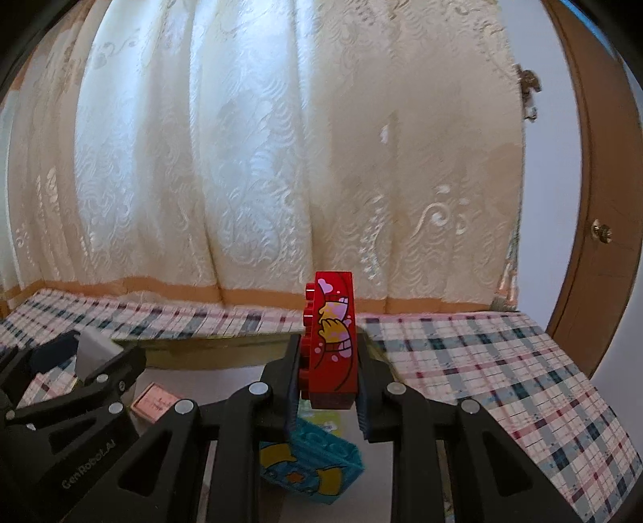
the spot at column 428, row 382 observed depth - 0.237 m.
camera-to-spot at column 484, row 140 distance - 0.240 m.
depth of the spot at column 502, row 160 - 0.251 m.
depth at the spot at column 185, row 296 - 0.353 m.
real distance the spot at column 185, row 296 to the spot at column 430, row 115 - 0.437 m.
point-to-point distance the spot at column 250, row 228–the spot at column 502, row 160 - 0.365 m.
the spot at column 385, row 238 observed depth - 0.313 m.
the spot at column 250, row 228 observed depth - 0.305 m.
